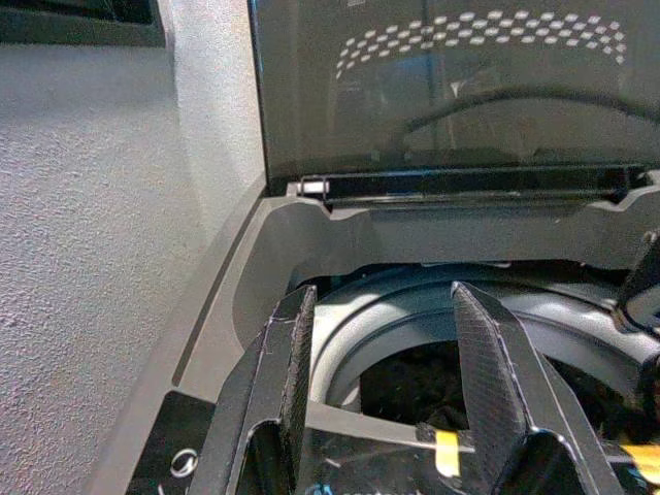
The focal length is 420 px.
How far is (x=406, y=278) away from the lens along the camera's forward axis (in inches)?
20.08

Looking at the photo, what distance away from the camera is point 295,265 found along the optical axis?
407mm

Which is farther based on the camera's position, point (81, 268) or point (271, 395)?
point (81, 268)

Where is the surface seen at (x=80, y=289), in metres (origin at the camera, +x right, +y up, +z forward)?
(-0.225, -0.038, 0.373)

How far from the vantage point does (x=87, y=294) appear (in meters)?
0.380

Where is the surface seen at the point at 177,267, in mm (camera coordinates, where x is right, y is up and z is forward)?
(-212, -28, 575)

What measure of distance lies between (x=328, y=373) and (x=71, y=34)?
0.406 metres

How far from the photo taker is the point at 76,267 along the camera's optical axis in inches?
14.52

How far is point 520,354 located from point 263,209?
318 millimetres

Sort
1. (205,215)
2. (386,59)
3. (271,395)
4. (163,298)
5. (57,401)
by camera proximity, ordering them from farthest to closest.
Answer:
1. (205,215)
2. (163,298)
3. (386,59)
4. (57,401)
5. (271,395)

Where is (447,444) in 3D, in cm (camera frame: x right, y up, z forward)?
(4.5, -7.7, 16.3)

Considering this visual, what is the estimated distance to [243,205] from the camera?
0.374 m

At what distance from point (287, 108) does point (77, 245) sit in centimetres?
22.7

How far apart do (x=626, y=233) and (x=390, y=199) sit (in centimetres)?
23.5

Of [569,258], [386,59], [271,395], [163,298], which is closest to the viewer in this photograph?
[271,395]

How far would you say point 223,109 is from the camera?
607 mm

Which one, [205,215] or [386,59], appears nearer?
[386,59]

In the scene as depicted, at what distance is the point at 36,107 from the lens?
0.336 meters

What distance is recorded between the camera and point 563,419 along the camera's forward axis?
0.218ft

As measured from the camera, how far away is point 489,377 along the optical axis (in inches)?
3.21

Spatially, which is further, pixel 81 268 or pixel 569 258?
pixel 569 258

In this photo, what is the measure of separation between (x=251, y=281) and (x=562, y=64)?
1.126 ft

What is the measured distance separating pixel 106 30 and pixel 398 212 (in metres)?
0.351
